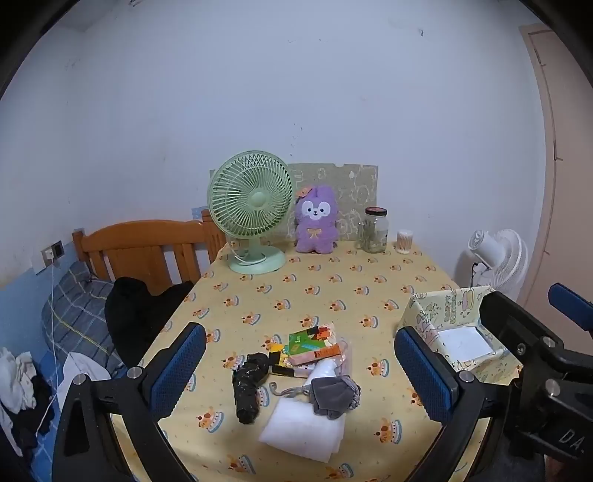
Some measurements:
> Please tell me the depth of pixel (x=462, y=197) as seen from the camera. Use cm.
74.4 cm
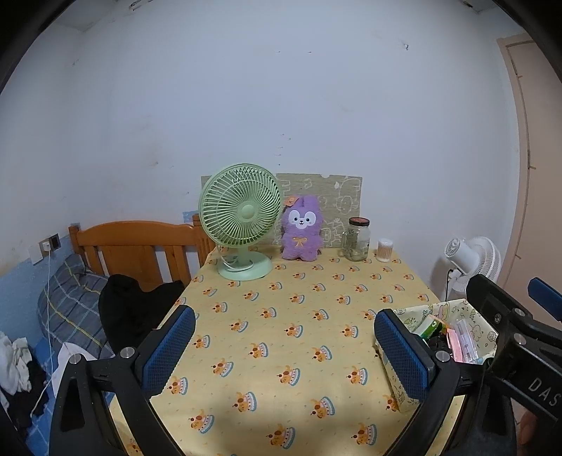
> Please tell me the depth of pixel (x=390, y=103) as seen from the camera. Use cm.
61.6 cm
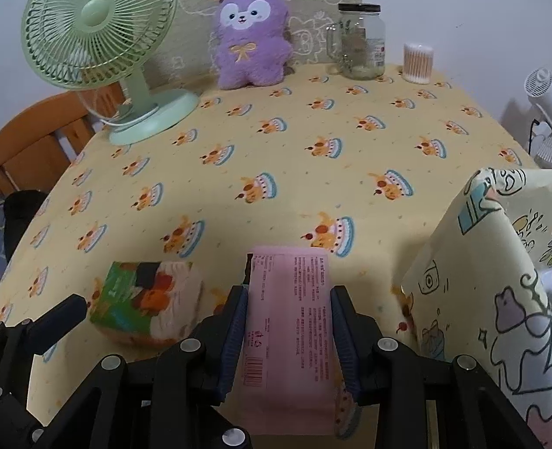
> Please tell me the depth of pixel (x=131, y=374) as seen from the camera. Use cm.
6.3 cm
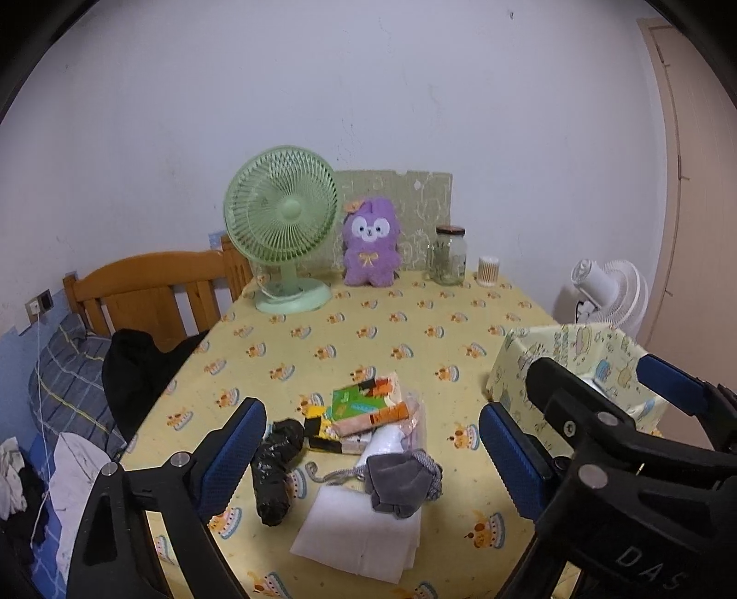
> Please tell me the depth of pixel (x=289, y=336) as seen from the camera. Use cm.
48.6 cm
